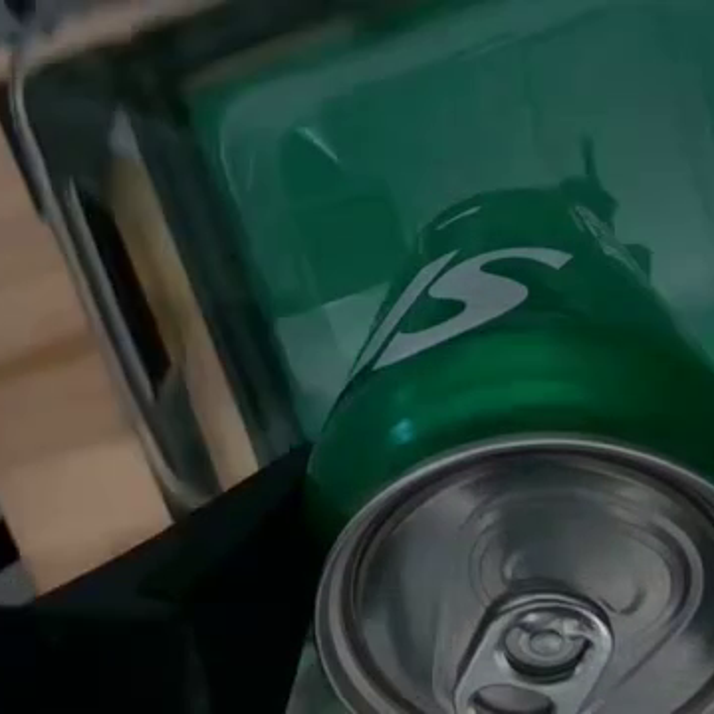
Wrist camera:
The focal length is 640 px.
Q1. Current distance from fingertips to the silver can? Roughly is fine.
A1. 1 in.

